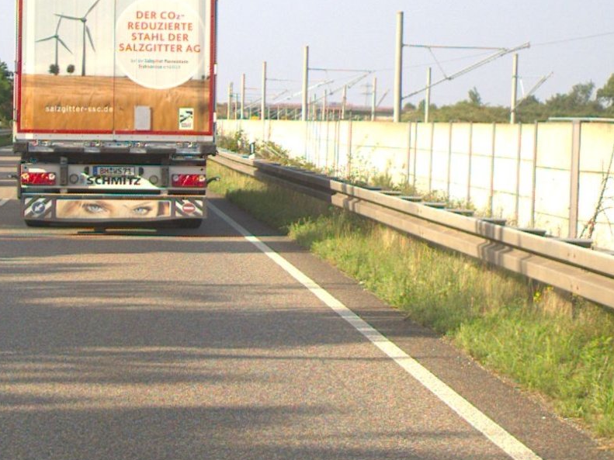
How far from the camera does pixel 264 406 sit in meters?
14.0

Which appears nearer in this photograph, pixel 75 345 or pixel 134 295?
pixel 75 345

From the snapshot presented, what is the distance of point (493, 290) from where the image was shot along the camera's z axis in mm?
21404

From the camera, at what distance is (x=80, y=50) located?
106 feet

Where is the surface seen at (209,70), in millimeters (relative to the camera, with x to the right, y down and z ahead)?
(-1192, -1924, 32382)

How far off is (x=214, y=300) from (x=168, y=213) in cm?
1054

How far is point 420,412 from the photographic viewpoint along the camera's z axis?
13984 mm

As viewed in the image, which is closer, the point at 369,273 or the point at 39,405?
the point at 39,405

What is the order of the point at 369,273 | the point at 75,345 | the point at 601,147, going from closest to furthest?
1. the point at 75,345
2. the point at 369,273
3. the point at 601,147

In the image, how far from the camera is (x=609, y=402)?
1389 cm

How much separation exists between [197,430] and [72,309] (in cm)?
775

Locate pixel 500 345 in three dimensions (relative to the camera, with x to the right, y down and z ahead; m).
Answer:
(1.20, 0.71, 16.69)

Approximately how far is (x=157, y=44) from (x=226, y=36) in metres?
0.84

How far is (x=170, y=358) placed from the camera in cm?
1664

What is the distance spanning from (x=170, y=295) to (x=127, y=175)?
15252 millimetres

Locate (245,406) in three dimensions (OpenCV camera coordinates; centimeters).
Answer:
(-32, 93, 1405)

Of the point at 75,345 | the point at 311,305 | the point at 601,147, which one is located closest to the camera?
the point at 75,345

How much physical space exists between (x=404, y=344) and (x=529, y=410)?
3.86m

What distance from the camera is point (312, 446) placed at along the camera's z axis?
12.5 meters

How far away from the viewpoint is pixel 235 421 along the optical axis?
1340 centimetres

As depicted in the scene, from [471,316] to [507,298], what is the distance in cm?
116

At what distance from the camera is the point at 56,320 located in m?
19.5
